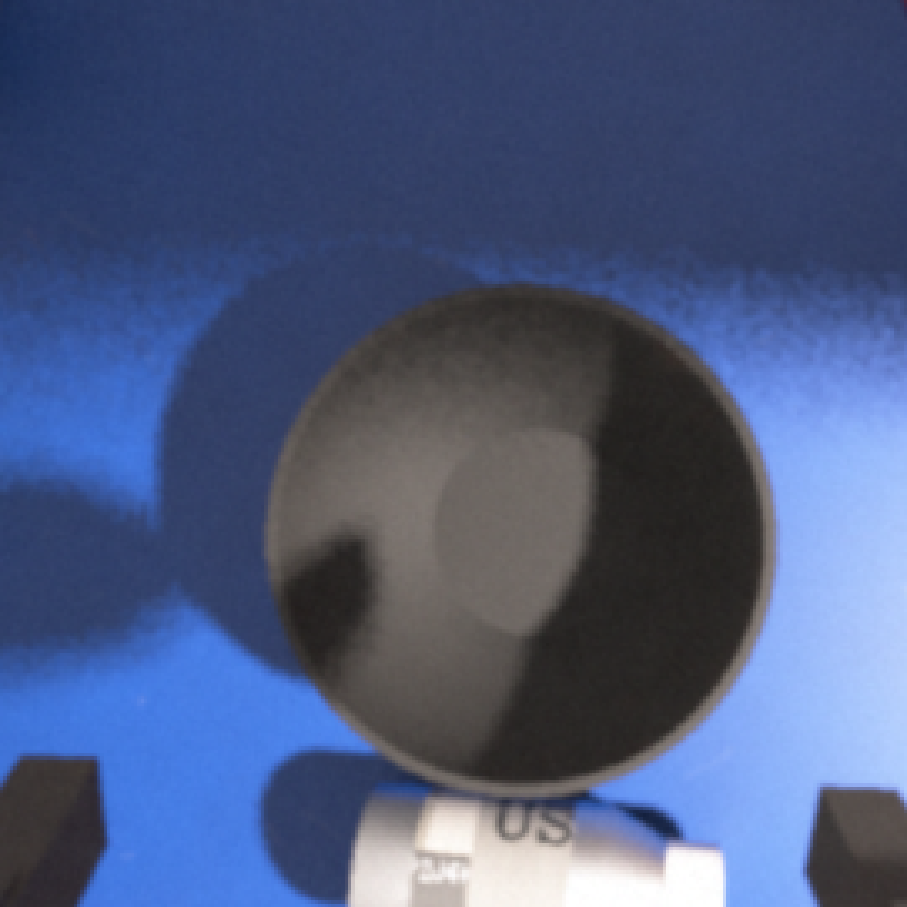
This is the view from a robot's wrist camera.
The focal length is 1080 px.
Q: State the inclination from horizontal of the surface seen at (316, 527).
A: 71 degrees
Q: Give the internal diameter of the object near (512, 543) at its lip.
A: 111mm
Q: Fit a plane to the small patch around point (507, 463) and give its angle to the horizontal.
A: 0 degrees
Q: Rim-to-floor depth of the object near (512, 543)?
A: 52mm
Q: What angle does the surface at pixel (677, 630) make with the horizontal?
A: 56 degrees
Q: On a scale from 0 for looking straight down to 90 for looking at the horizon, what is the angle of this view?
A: 10 degrees
